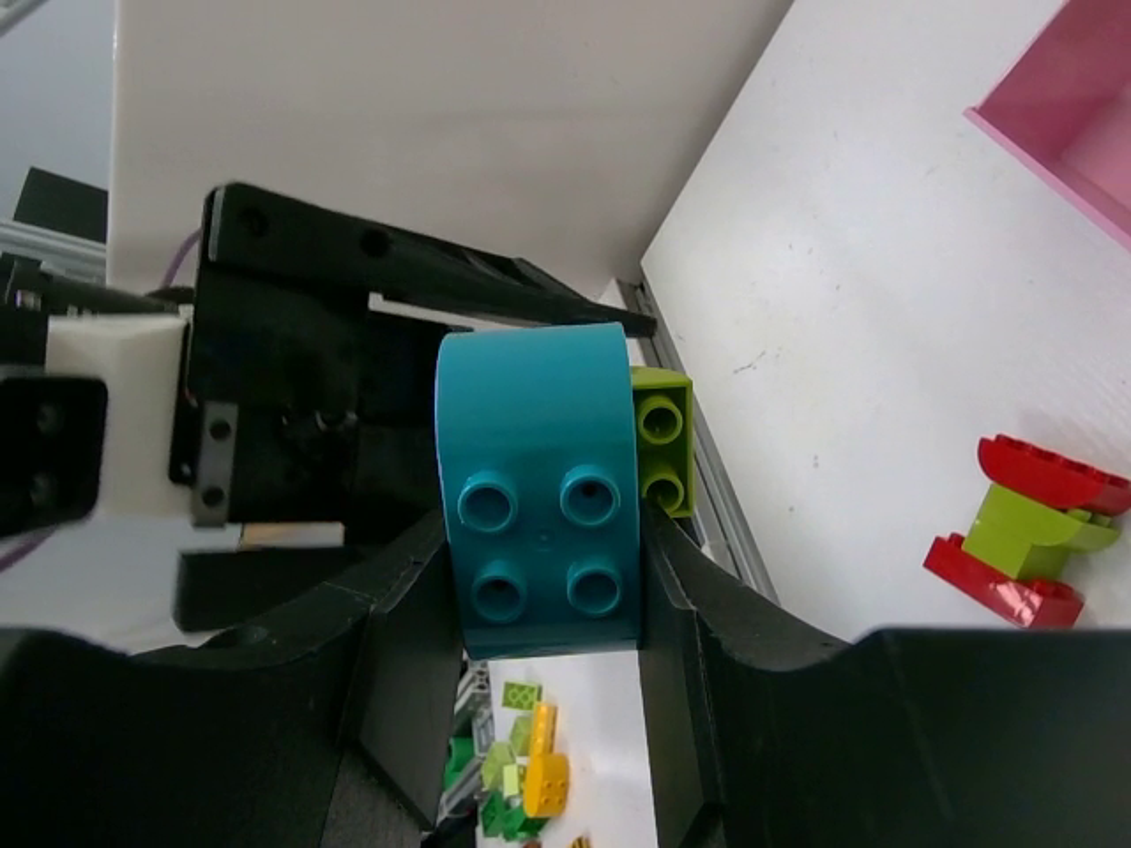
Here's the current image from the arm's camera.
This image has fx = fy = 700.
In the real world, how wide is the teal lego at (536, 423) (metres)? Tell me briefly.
Edge to edge, the teal lego at (536, 423) spans 0.031 m.

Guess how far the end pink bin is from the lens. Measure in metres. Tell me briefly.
In camera coordinates, the end pink bin has a depth of 0.360 m.

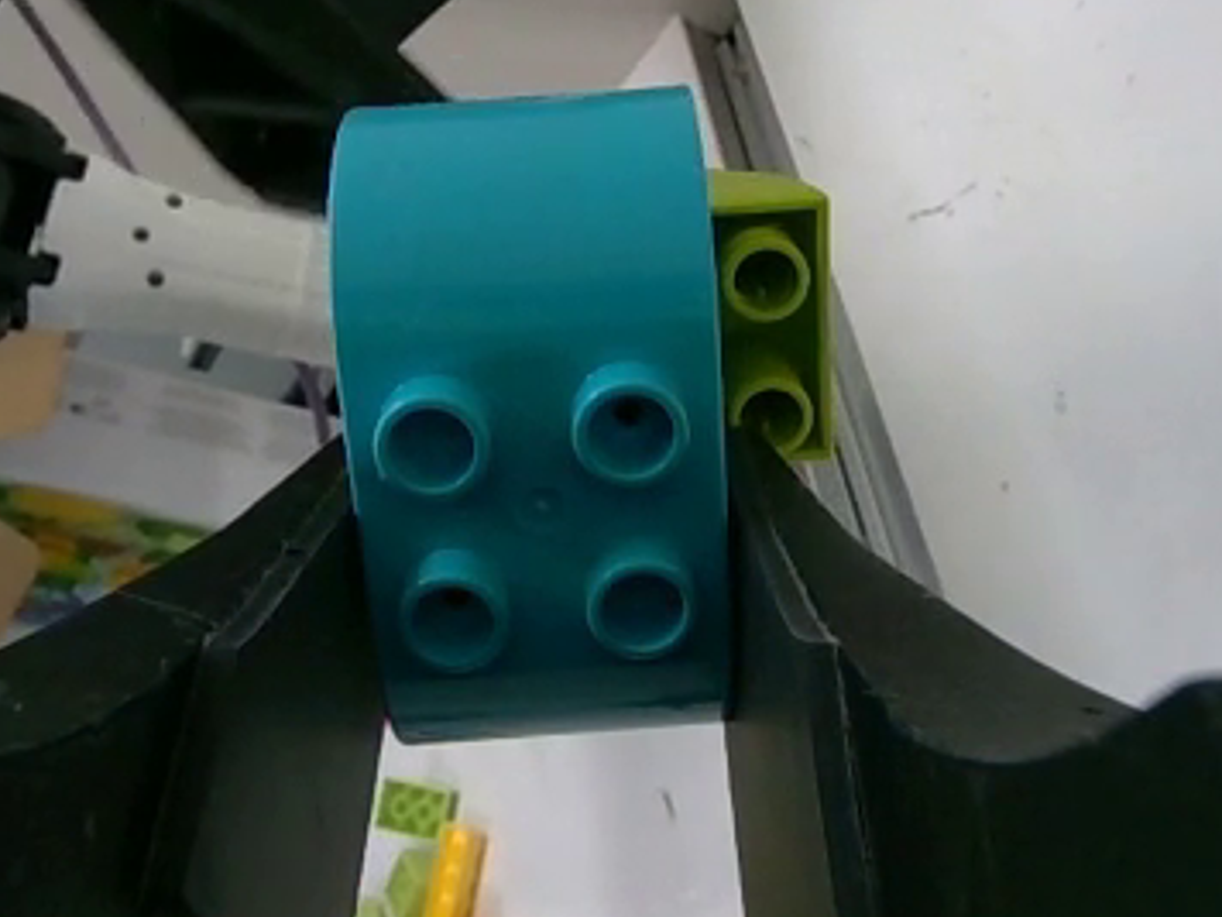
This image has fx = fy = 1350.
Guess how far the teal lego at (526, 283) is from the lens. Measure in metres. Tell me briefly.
In camera coordinates, the teal lego at (526, 283) has a depth of 0.110 m.

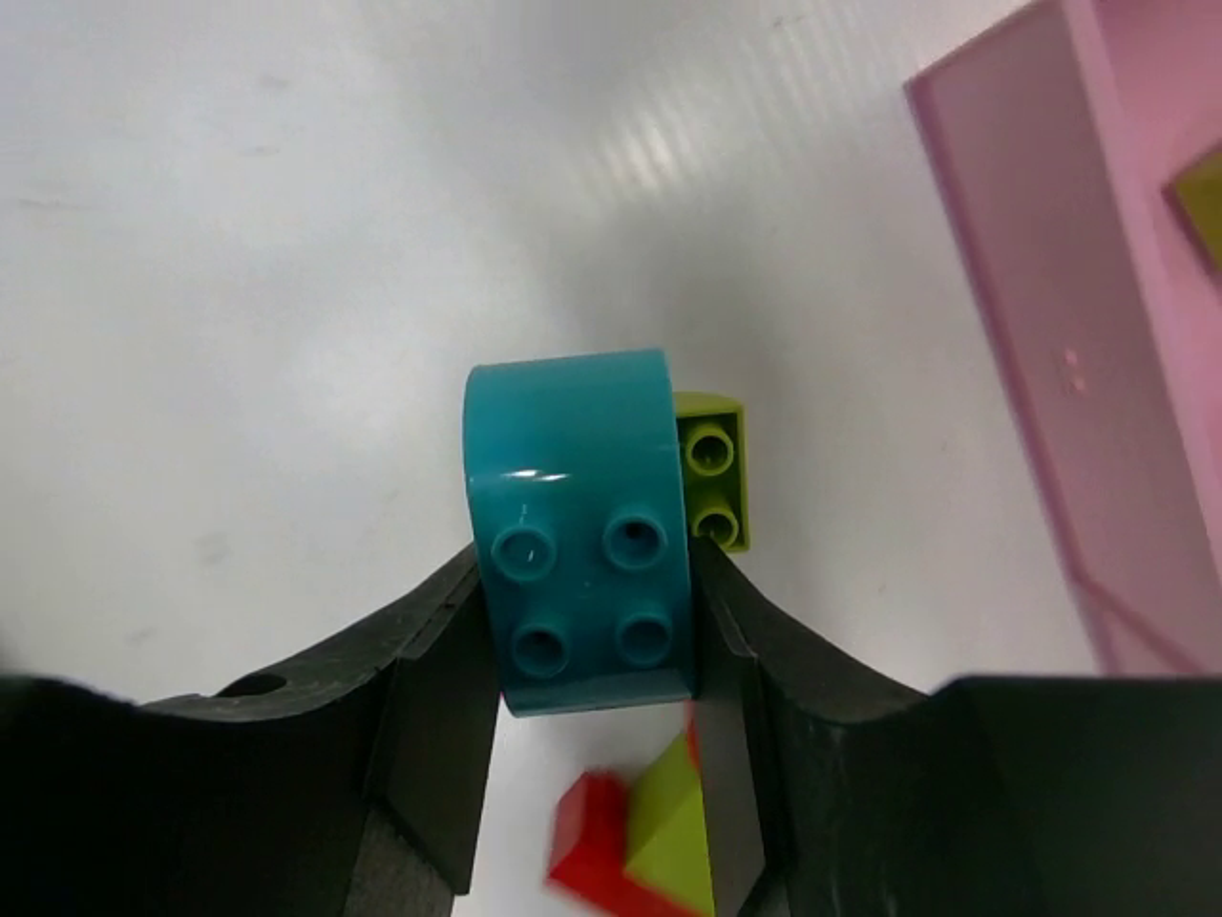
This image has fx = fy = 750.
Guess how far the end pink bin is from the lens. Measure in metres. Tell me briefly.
In camera coordinates, the end pink bin has a depth of 0.126 m.

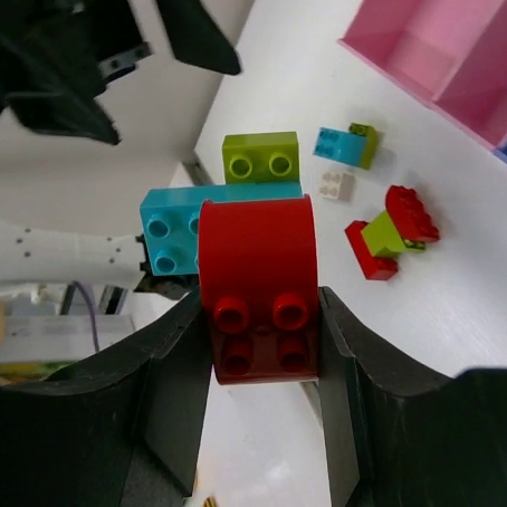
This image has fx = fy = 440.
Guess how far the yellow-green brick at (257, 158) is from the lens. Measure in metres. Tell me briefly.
In camera coordinates, the yellow-green brick at (257, 158) has a depth of 0.177 m.

